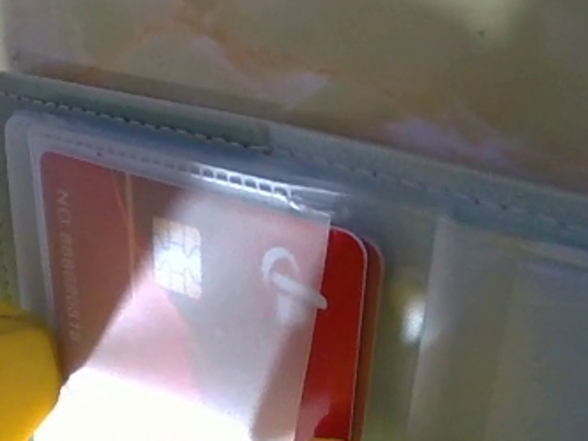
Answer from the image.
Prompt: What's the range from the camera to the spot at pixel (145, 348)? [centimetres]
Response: 10.4

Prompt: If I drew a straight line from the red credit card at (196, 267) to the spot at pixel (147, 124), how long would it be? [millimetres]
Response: 23

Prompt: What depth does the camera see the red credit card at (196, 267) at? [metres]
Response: 0.093

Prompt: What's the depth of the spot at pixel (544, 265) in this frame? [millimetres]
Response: 71

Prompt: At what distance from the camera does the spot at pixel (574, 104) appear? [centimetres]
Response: 6.9

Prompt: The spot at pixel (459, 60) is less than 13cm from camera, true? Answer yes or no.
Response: Yes

